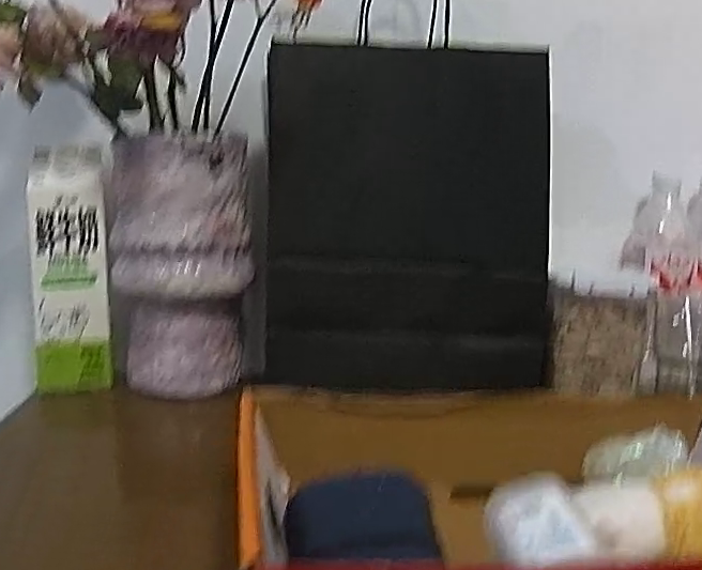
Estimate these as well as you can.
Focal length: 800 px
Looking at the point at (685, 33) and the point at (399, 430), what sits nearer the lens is the point at (399, 430).
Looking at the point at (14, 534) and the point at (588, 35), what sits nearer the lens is the point at (14, 534).
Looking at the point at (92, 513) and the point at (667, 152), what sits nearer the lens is the point at (92, 513).
